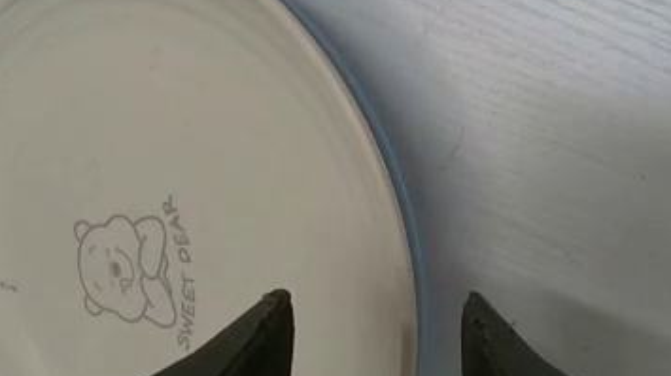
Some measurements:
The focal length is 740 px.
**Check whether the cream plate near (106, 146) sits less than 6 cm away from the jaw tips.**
No.

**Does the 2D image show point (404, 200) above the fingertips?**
Yes.

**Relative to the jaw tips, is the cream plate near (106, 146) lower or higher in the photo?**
Higher.

